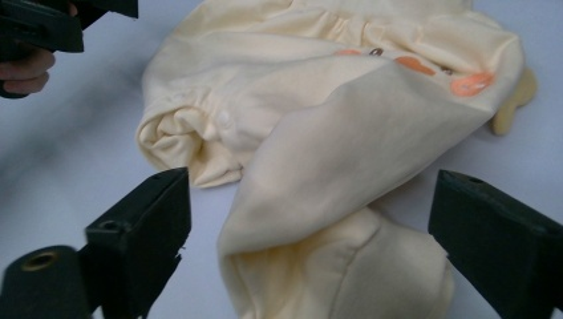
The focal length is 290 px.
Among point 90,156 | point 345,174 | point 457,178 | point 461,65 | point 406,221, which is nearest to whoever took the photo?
point 457,178

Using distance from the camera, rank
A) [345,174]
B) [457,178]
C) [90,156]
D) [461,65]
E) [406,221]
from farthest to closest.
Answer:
[90,156] > [461,65] > [406,221] > [345,174] > [457,178]

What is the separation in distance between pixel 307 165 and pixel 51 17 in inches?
8.11

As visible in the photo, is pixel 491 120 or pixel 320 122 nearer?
pixel 320 122

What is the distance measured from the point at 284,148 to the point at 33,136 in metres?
0.372

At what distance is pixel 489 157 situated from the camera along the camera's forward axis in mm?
175

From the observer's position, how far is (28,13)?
0.192m

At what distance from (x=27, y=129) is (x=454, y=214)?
455 mm

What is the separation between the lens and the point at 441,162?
182mm

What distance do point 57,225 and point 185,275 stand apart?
0.147 metres

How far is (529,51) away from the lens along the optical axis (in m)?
0.205

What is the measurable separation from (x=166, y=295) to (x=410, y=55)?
238mm

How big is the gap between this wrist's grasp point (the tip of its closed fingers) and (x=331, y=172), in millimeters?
11

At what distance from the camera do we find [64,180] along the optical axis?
0.924 ft

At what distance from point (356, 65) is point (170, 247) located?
14.2 cm

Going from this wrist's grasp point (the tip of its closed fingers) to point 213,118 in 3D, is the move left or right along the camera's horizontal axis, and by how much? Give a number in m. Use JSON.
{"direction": "left", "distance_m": 0.054}

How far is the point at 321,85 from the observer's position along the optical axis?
17.2 centimetres

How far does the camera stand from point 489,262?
67mm

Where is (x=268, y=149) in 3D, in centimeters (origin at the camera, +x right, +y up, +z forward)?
(-0.5, 0.4, 12.1)

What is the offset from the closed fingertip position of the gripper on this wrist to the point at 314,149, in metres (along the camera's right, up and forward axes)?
(0.004, 0.010, 0.001)

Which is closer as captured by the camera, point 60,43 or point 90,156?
point 60,43

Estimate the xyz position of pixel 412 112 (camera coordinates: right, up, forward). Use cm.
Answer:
(5.7, 2.0, 12.6)

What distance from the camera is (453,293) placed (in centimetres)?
14.4

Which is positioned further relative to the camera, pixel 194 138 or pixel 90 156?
pixel 90 156

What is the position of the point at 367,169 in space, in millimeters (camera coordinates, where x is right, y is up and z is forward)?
(36, -4, 120)

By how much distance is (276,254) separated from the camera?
12.8 cm

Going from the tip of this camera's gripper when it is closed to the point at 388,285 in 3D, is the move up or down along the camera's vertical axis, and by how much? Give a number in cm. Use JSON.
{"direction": "down", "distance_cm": 4.8}
